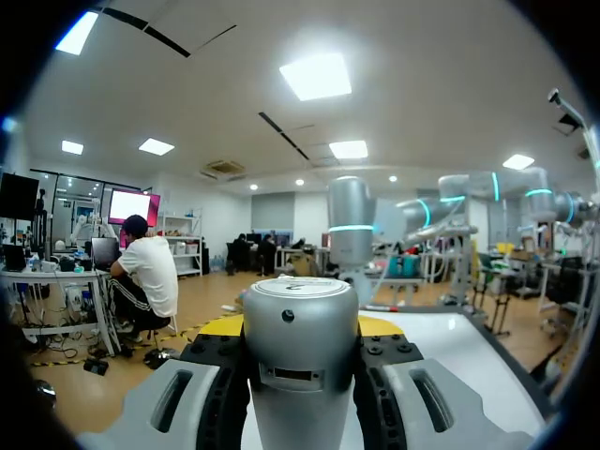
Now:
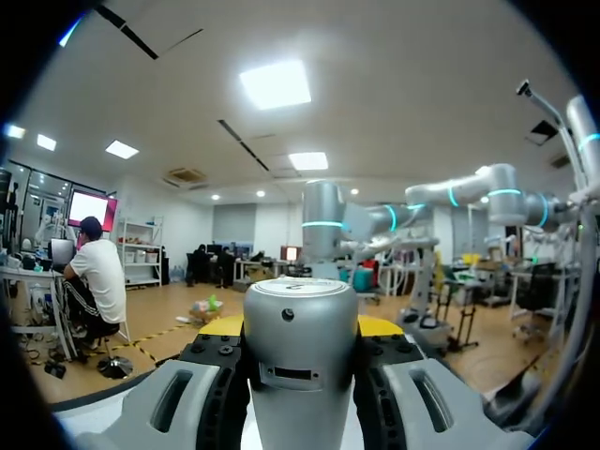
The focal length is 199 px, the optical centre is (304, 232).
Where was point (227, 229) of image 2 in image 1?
[266, 217]
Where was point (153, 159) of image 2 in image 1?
[189, 154]
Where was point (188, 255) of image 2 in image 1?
[228, 244]
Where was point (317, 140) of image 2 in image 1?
[357, 130]
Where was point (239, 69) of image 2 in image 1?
[277, 64]
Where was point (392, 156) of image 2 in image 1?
[429, 143]
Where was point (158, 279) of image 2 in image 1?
[199, 269]
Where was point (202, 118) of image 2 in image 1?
[241, 111]
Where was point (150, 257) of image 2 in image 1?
[190, 248]
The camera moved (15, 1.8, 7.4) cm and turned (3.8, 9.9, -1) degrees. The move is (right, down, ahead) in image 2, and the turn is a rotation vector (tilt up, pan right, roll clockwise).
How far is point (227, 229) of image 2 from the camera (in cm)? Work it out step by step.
In image 1: (266, 217)
Lens distortion: small
Corrected for the turn = (266, 217) rotated by (-3.8, -9.9, 1) degrees = (229, 229)
Disparity in x = 229 - 227 = 2 px, too small to triangulate
Depth: about 539.5 cm
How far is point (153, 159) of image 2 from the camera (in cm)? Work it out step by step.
In image 1: (189, 154)
Lens distortion: too large to triangulate
Depth: about 276.0 cm
